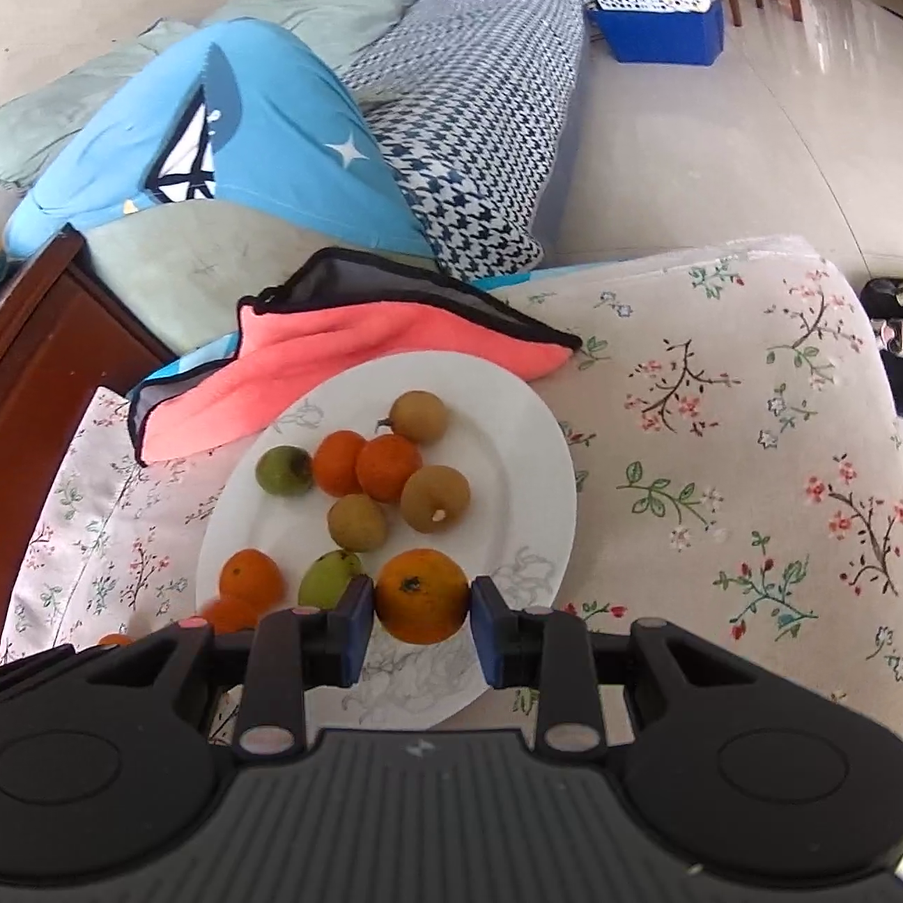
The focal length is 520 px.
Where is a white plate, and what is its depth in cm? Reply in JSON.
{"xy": [508, 445], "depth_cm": 23.0}
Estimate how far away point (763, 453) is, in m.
0.184
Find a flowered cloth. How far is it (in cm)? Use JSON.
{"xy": [725, 407], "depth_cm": 20.2}
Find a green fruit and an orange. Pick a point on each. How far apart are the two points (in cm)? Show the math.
Green fruit: at (284, 473), depth ≈ 26.5 cm
Orange: at (419, 587), depth ≈ 13.9 cm
Offset in the image plane ≈ 7.6 cm
Depth offset = 26.5 − 13.9 = 12.6 cm
Total distance = √(offset in the image plane² + depth offset²) = √(7.6² + 12.6²) = 14.7 cm
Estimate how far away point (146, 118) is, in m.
0.258
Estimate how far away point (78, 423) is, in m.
0.415
